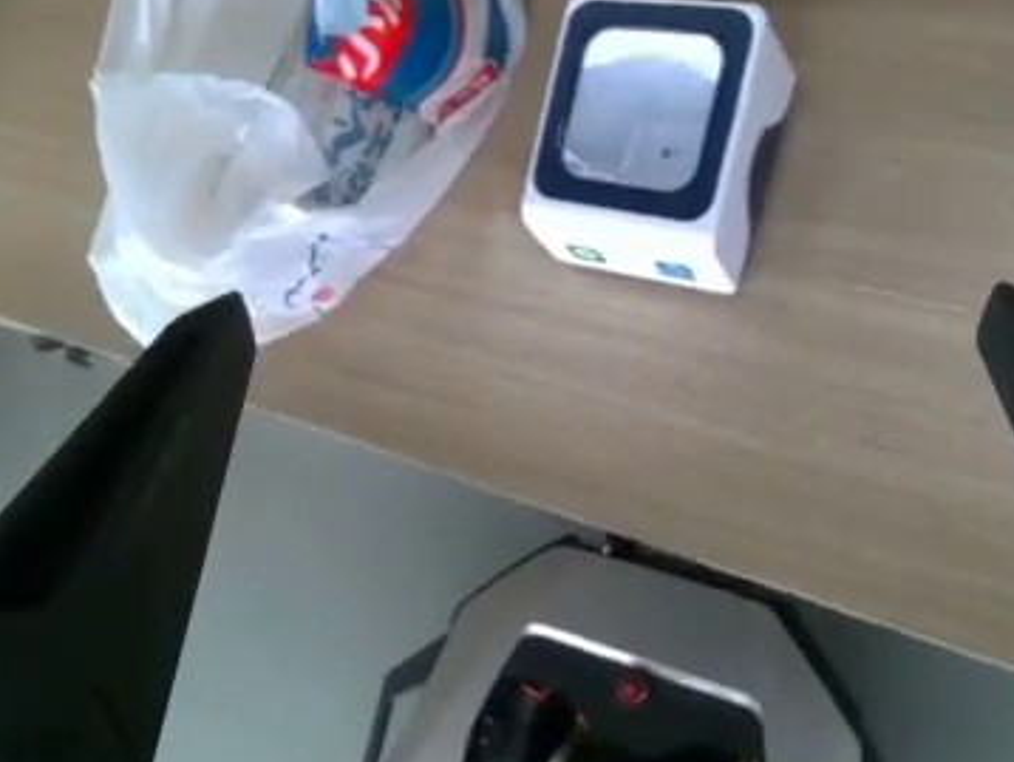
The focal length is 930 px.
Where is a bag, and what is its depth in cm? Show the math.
Position in the image: (290, 131)
Endpoints: (94, 103), (497, 103)
Apparent size = 497 - 94 = 403 px
True size ≈ 21.2 cm
Depth = focal length * true size / apparent size = 930 * 21.2 / 403 = 48.9 cm
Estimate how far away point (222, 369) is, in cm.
10.9
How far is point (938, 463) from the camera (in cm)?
37.7
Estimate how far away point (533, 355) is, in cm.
46.0
